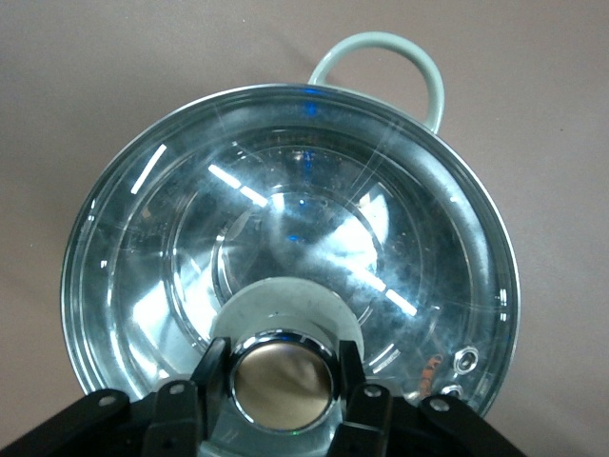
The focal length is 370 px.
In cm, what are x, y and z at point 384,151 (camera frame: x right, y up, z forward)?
(4.0, 4.2, 19.0)

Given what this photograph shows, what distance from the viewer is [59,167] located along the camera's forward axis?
0.31m

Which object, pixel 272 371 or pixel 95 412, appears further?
pixel 272 371

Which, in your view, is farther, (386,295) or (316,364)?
(386,295)

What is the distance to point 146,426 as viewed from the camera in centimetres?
10.5

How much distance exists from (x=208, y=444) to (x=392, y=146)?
0.18 m

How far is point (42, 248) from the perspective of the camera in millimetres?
325

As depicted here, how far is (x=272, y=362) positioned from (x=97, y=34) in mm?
302

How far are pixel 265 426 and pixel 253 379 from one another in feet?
0.07

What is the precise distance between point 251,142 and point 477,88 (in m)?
0.21

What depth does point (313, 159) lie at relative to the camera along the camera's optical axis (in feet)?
0.70

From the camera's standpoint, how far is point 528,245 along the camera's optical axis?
0.32 m

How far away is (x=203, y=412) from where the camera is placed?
12.0cm

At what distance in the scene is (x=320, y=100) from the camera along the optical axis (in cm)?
17.8

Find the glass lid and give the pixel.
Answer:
(285, 238)

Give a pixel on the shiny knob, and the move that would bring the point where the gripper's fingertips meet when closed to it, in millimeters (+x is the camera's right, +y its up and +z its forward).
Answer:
(283, 379), offset (1, 7, -25)

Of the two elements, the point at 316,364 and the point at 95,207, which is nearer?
the point at 316,364

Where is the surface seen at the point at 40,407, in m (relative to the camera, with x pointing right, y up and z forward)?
(-0.258, -0.169, 0.353)

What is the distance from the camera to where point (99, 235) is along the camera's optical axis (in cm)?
18.7
